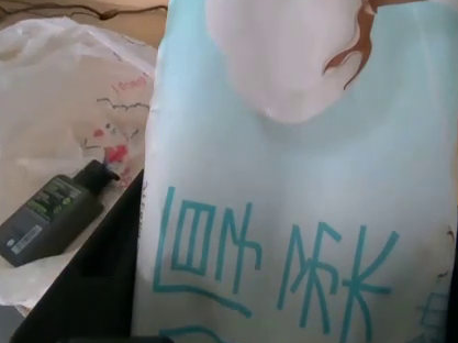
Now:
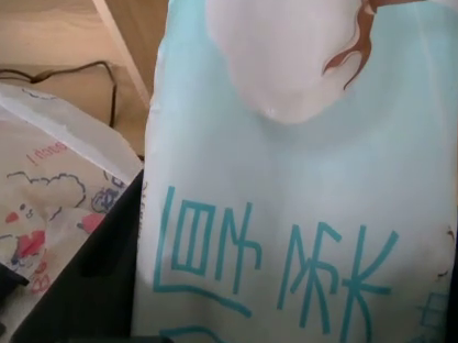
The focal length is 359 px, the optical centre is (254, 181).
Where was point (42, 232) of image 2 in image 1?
[124, 146]
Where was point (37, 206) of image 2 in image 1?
[119, 126]
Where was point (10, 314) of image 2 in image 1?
[106, 199]
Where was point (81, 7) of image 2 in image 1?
out of view
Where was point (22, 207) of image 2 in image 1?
[107, 125]
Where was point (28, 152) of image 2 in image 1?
[114, 83]
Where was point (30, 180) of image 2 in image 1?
[113, 106]
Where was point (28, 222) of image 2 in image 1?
[112, 137]
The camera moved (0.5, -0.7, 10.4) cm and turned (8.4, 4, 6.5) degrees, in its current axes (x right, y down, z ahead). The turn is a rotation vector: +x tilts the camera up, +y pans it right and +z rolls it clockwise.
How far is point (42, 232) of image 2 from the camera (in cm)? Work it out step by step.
Match in image 1: (124, 146)
Lens distortion: small
Corrected for the turn = (124, 146) rotated by (-8.4, -4, -6.5) degrees = (95, 215)
Parallax in x = 95 - 42 = 53 px
Pixels from centre = 95 - 254 = -159 px
Depth = (focal length × move right - pixels from centre × move ahead) / parallax = (359 × 0.5 - (-159) × 10.4) / 53 = (179.5 - (-1653.6)) / 53 = 1833.1 / 53 = 34.6 cm
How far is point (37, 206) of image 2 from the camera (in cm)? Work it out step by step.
Match in image 1: (119, 126)
Lens distortion: small
Corrected for the turn = (119, 126) rotated by (-8.4, -4, -6.5) degrees = (88, 195)
Parallax in x = 88 - 37 = 51 px
Pixels from centre = 88 - 254 = -166 px
Depth = (focal length × move right - pixels from centre × move ahead) / parallax = (359 × 0.5 - (-166) × 10.4) / 51 = (179.5 - (-1726.4)) / 51 = 1905.9 / 51 = 37.4 cm
